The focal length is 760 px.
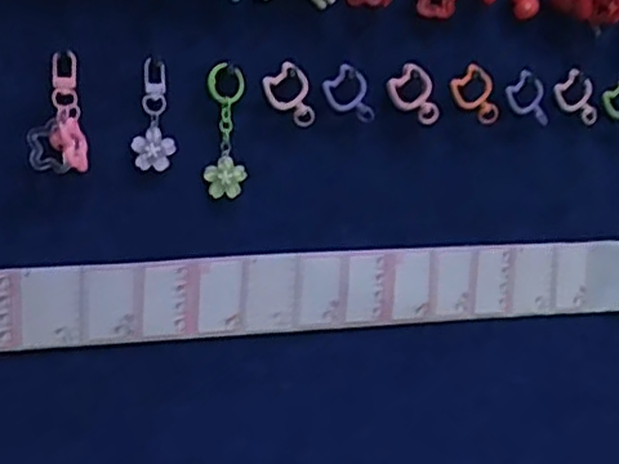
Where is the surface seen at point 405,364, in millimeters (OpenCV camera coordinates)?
(65, 89, 517)

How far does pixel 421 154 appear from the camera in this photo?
1.637 ft

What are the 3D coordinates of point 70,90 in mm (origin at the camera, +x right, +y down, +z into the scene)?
(-130, -77, 415)

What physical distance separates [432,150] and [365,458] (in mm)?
211

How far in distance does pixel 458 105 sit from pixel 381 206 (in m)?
0.083

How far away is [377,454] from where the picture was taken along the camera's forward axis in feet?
1.692

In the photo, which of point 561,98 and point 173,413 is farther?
point 561,98

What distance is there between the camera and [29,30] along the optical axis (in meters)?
0.405

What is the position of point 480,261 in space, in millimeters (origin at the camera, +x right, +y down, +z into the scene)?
(116, 20, 518)

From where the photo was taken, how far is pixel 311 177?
47.6 centimetres

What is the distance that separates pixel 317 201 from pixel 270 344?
9.5cm

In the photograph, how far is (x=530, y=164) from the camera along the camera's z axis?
0.527 meters

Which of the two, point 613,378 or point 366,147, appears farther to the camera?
point 613,378

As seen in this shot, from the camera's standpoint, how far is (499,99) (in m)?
0.502

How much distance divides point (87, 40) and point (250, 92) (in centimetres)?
9.7

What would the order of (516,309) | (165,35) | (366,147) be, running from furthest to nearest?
1. (516,309)
2. (366,147)
3. (165,35)

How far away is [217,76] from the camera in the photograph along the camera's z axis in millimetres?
447

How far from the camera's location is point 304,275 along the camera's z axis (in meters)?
0.476

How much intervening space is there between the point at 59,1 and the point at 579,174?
1.184ft

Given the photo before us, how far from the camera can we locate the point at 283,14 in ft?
1.507

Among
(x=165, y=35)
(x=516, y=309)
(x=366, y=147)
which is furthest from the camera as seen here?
(x=516, y=309)

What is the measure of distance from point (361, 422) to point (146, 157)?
0.225m
